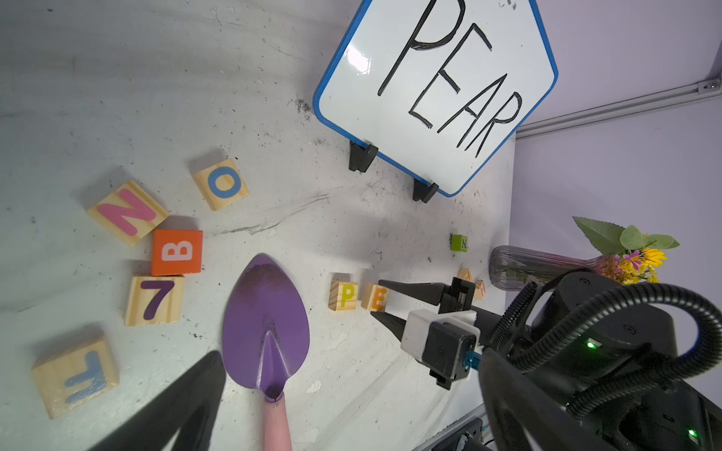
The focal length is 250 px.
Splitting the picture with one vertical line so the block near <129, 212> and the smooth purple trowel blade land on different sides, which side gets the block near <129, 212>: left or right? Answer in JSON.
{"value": "left"}

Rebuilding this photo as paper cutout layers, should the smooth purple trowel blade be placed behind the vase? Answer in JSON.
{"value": "no"}

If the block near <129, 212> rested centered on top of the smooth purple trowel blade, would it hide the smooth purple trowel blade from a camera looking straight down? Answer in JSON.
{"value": "no"}

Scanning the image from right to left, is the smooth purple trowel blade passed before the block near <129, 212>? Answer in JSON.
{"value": "yes"}

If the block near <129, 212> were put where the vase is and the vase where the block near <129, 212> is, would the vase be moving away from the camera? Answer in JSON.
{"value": "no"}

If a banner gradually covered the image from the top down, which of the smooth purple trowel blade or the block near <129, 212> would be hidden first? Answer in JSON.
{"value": "the block"}

